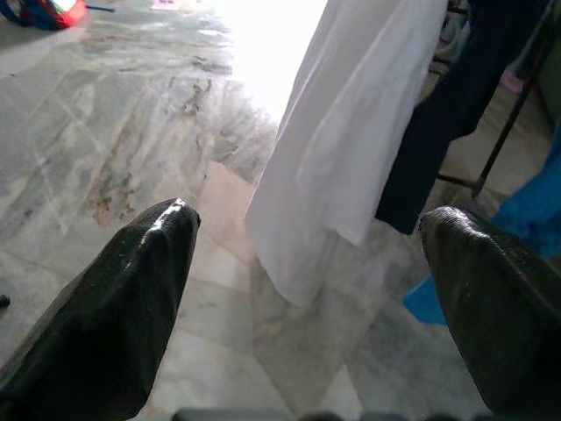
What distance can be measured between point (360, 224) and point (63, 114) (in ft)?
3.821

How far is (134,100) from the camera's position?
1.298m

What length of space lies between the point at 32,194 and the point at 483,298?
3.838 feet

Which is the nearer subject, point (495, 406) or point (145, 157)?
point (495, 406)

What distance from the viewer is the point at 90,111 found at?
1.237 meters

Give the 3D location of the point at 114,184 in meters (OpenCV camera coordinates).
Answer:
(-0.478, -0.062, 1.035)

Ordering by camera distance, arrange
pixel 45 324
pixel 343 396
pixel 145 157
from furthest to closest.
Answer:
pixel 145 157, pixel 343 396, pixel 45 324

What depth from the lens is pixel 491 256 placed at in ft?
0.231

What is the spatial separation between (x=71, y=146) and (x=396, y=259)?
1.040 metres

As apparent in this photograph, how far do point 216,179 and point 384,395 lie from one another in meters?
0.716

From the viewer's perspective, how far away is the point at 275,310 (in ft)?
2.766

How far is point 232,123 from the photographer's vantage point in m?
1.263

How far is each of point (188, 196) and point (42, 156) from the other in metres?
0.478

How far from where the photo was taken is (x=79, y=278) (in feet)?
0.209

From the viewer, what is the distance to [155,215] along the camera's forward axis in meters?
0.084

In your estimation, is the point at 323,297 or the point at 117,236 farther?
the point at 323,297

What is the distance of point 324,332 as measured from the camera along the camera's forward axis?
0.823m

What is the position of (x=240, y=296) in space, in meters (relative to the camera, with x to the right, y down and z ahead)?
(-0.093, 0.216, 0.855)

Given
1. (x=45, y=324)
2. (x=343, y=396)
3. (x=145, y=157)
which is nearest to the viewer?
(x=45, y=324)

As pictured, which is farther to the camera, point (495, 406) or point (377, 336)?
point (377, 336)

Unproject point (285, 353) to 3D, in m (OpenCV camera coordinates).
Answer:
(0.013, 0.324, 0.785)

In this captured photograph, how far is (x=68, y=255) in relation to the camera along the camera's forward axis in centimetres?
88.2

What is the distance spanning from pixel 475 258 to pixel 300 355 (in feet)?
2.553
